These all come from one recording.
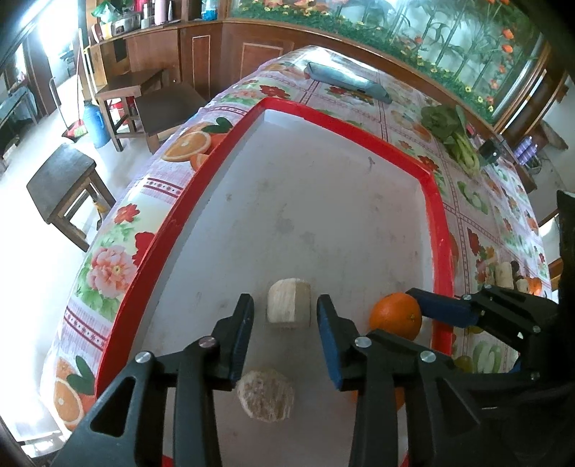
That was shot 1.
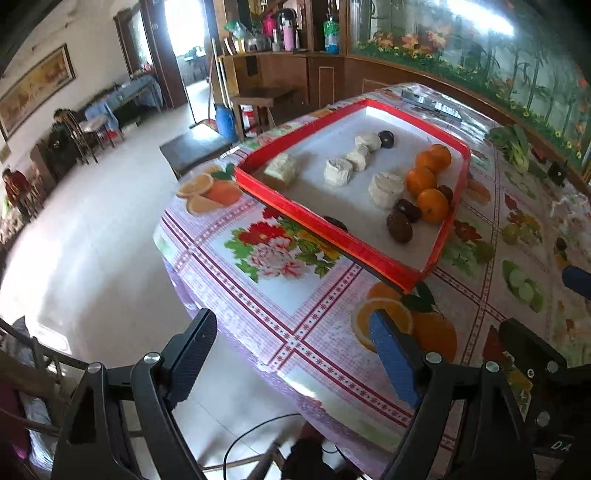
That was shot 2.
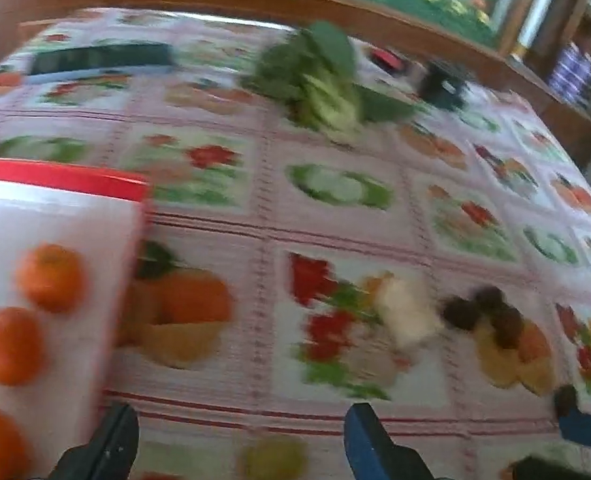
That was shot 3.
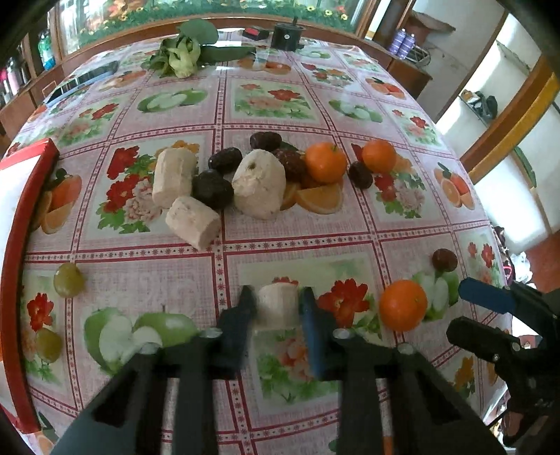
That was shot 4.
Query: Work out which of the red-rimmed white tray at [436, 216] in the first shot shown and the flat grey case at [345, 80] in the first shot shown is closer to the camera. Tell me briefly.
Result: the red-rimmed white tray
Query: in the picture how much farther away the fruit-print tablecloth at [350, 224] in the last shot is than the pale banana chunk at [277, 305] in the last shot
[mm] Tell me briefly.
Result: My estimate is 62 mm.
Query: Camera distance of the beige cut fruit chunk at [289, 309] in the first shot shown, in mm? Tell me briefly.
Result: 106 mm.
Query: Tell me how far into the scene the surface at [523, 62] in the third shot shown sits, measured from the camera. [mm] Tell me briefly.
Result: 1338 mm or so.
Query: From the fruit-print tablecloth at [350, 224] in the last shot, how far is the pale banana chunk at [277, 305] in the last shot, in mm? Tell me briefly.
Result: approx 94 mm
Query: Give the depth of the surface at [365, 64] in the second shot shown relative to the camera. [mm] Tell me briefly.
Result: Close to 984 mm.
